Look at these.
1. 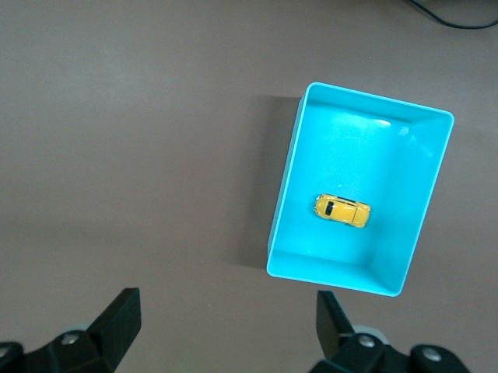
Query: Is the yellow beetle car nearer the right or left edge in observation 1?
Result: right
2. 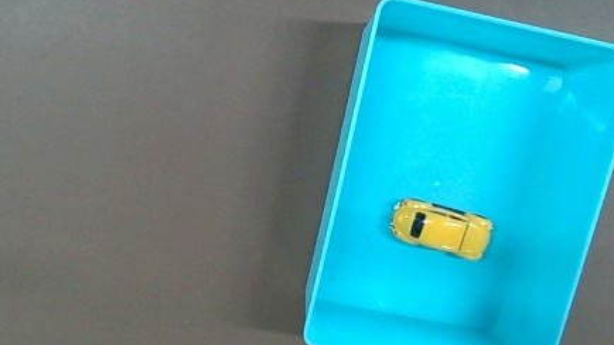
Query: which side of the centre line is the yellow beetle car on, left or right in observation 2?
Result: right
